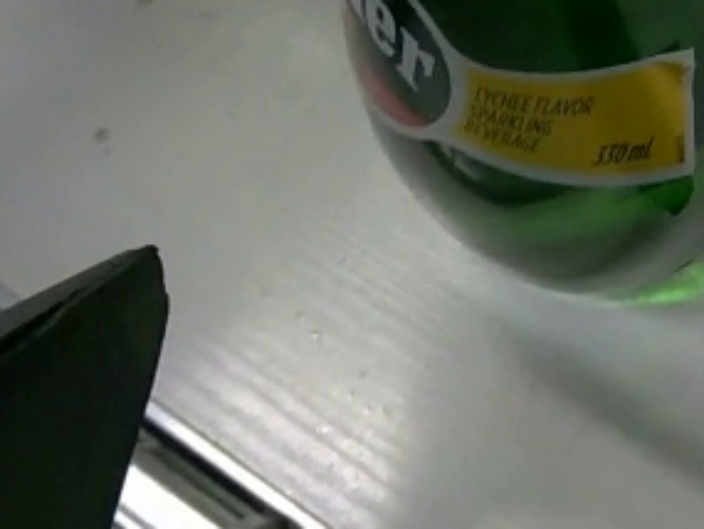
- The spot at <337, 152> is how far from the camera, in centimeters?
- 23.9 cm or so.
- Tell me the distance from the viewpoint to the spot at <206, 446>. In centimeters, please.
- The camera is 23.8 cm from the spot at <206, 446>.
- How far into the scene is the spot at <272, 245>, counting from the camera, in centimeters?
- Approximately 24.1 cm.
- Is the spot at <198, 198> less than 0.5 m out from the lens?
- yes
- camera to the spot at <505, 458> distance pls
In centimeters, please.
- Somewhere near 21.5 cm.
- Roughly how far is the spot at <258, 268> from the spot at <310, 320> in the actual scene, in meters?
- About 0.019 m.
